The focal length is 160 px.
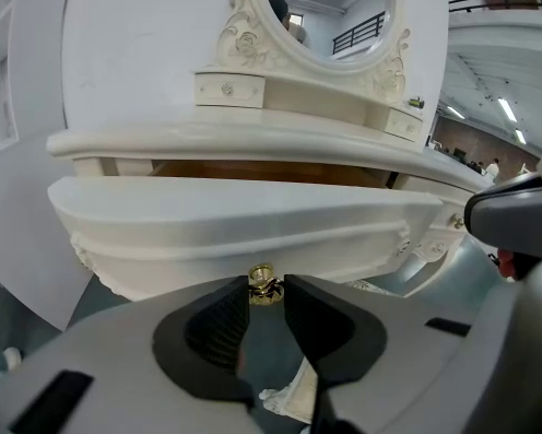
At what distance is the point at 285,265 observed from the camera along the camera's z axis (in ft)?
0.405

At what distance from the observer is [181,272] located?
0.109 meters

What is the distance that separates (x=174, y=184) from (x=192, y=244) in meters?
0.044

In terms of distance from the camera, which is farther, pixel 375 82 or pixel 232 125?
pixel 375 82

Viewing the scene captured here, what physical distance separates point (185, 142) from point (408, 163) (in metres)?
0.249

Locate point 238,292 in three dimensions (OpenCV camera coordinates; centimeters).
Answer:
(-1.8, 4.2, 8.9)

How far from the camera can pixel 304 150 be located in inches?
5.47

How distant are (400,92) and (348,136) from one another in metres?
0.596

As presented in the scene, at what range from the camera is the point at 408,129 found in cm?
39.6

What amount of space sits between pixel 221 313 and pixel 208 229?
4.9 cm

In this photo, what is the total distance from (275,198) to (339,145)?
92mm

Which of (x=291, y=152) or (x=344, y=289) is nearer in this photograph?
(x=344, y=289)

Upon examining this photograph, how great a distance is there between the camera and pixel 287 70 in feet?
1.208

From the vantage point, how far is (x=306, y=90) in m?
0.393

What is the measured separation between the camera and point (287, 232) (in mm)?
109

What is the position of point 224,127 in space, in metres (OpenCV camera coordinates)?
(-0.038, -0.073, 0.120)

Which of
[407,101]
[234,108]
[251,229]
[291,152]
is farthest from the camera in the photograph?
[407,101]

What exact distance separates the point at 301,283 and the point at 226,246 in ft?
0.169

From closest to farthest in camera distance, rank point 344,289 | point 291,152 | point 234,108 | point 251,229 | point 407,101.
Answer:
1. point 344,289
2. point 251,229
3. point 291,152
4. point 234,108
5. point 407,101

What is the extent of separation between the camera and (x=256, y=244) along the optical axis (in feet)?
0.356

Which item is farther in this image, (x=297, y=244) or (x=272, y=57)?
(x=272, y=57)

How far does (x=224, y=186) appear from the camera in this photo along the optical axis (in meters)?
0.107

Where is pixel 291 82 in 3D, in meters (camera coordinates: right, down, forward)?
(0.051, -0.322, 0.320)
